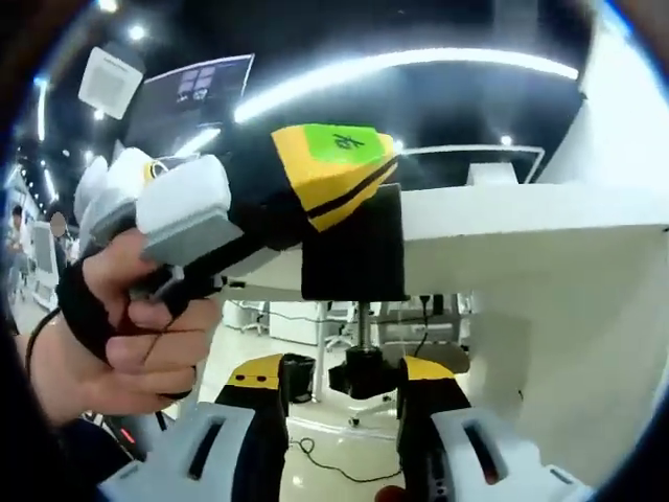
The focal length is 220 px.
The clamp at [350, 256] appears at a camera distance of four inches.
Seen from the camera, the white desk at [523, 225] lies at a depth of three inches.
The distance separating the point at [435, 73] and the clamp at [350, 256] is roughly one hundred eight inches.
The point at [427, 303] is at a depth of twenty-five inches.
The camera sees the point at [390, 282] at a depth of four inches.
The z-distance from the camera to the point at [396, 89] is eighty-one inches.
